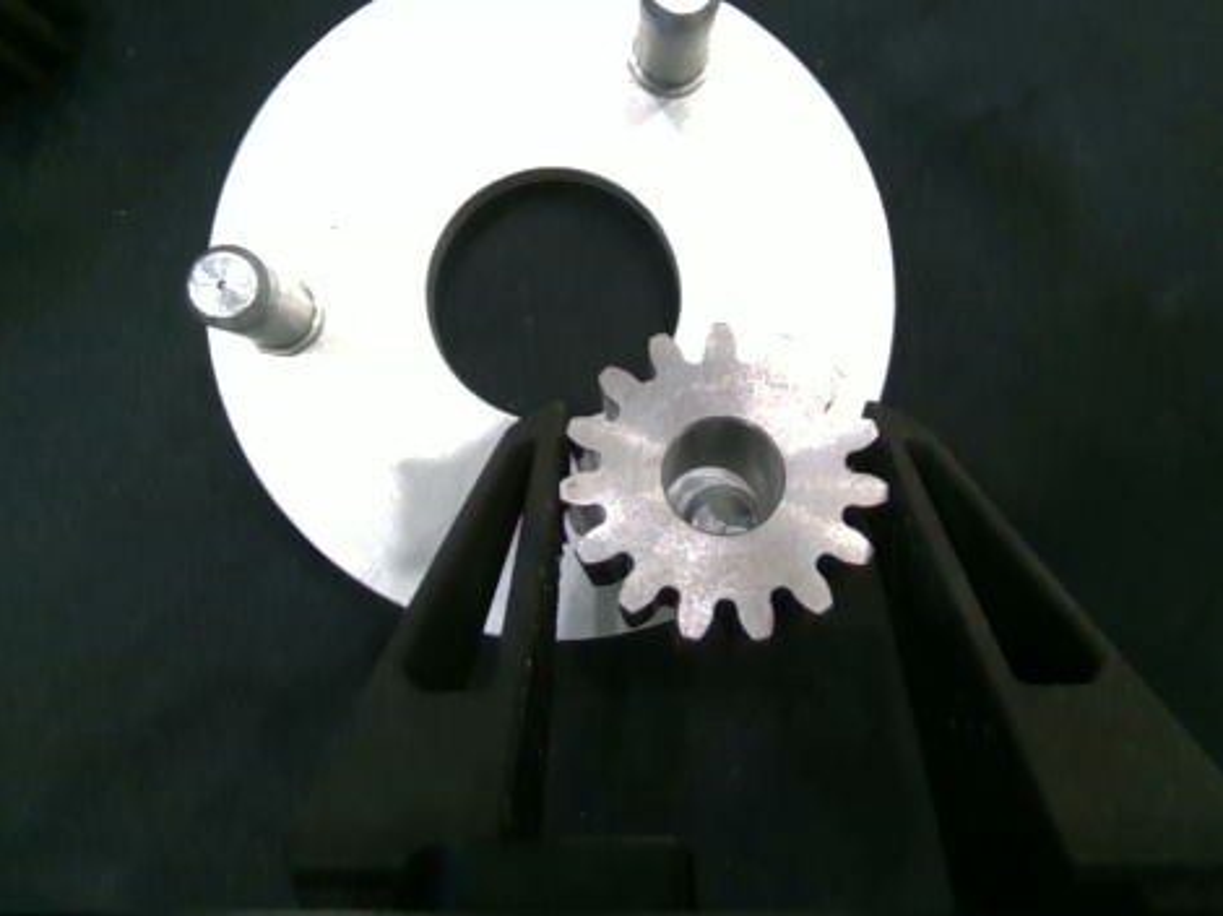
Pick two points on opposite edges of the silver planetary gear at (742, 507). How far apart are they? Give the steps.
Real size ≈ 3.8 cm
Edges: (572, 420), (852, 563)
Size in pixels = √((852 − 572)² + (563 − 420)²) = 314 px
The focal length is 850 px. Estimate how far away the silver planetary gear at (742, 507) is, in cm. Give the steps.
Depth = focal length × real size ÷ size in pixels = 850 × 3.8 ÷ 314 = 10.3 cm
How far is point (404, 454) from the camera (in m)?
0.167
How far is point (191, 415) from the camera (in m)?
0.173
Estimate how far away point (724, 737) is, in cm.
17.5
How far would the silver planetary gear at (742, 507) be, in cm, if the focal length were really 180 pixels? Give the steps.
Depth = focal length × real size ÷ size in pixels = 180 × 3.8 ÷ 314 = 2.2 cm
